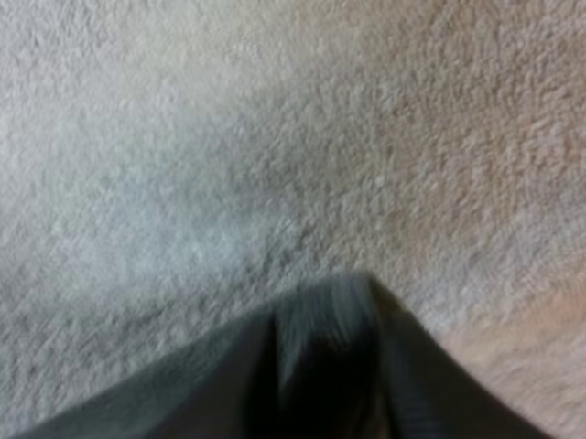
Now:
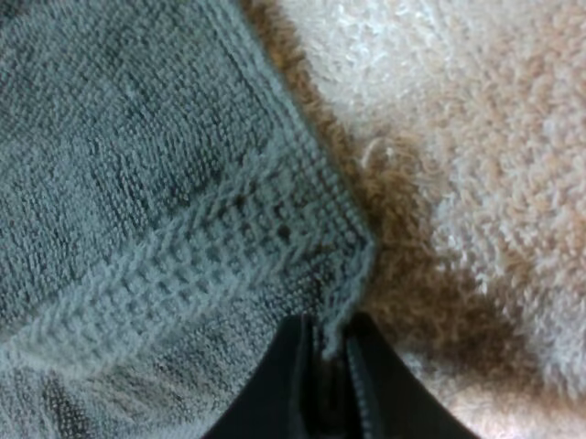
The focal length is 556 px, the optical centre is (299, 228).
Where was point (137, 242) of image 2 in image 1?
out of view
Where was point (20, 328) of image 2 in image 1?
out of view
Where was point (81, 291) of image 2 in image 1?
out of view
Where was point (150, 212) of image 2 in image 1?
out of view
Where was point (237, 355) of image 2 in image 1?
out of view
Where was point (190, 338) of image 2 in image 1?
out of view
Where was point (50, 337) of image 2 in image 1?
out of view
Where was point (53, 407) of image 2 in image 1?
out of view
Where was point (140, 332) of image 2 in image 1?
out of view
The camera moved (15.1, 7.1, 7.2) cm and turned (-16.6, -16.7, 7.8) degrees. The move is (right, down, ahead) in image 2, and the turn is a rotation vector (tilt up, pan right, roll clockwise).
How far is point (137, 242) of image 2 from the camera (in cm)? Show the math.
Same point in image 1: out of view, so can't triangulate
Depth by eye ≈ 14.2 cm
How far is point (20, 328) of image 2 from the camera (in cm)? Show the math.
Same point in image 1: out of view, so can't triangulate
Depth by eye ≈ 16.8 cm
